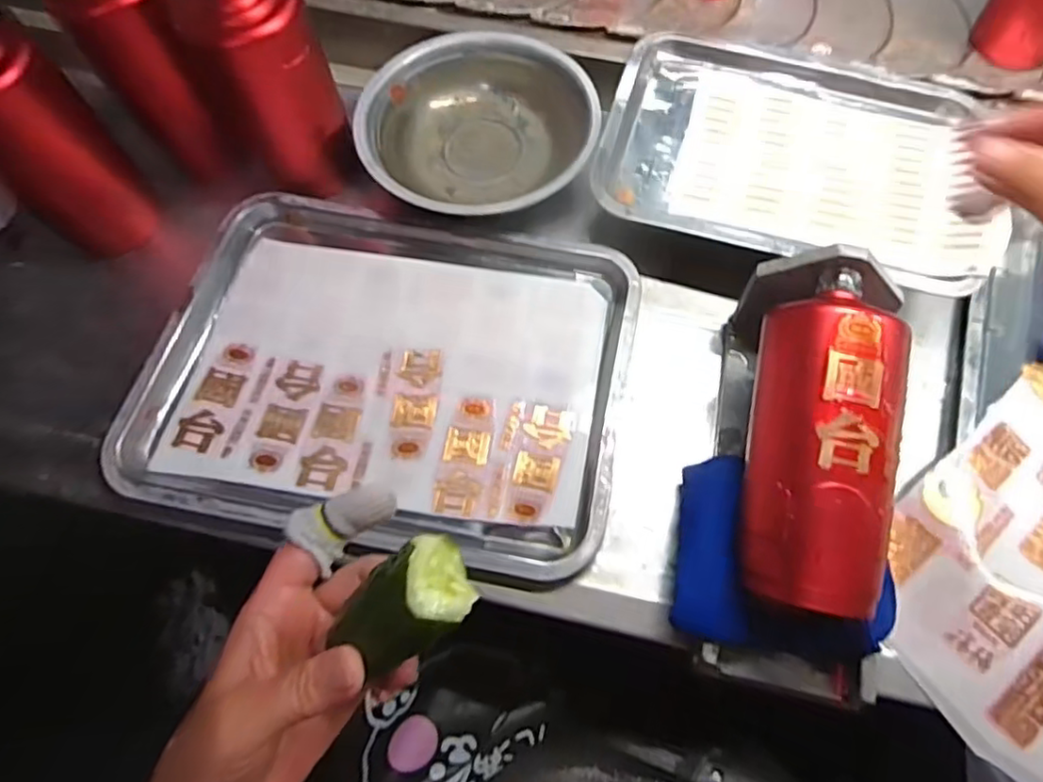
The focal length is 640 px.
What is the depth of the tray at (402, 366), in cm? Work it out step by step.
Opposite edges: (120, 403), (609, 511)
Actual size ≈ 37.6 cm
Apparent size = √((609 − 120)² + (511 − 403)²) = 501 px
Depth = focal length × actual size / apparent size = 640 × 37.6 / 501 = 48.0 cm
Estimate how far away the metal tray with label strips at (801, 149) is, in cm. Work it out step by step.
Opposite edges: (604, 122), (1009, 218)
Actual size ≈ 33.7 cm
Apparent size = √((1009 − 604)² + (218 − 122)²) = 416 px
Depth = focal length × actual size / apparent size = 640 × 33.7 / 416 = 51.8 cm
